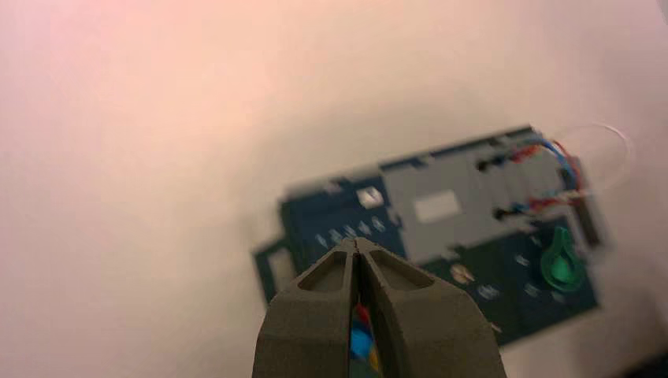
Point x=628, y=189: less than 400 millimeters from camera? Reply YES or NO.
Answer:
NO.
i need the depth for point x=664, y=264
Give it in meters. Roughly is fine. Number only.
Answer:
0.49
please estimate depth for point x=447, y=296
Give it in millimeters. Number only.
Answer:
87
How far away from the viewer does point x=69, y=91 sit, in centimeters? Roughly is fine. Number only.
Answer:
40
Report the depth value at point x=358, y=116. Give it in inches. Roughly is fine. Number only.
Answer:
18
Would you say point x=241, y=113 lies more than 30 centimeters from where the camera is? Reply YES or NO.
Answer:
YES.
